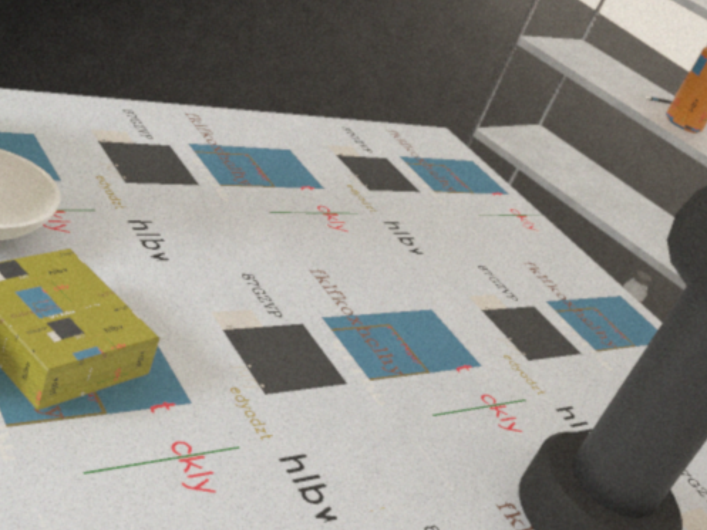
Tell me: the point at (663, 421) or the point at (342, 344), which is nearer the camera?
the point at (663, 421)

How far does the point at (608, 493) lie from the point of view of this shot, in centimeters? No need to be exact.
53 cm

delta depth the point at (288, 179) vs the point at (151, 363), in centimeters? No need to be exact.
27 cm

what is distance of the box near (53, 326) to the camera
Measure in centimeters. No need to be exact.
50 cm

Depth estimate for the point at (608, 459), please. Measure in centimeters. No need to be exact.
52 cm

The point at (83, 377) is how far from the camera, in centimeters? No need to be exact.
50 cm

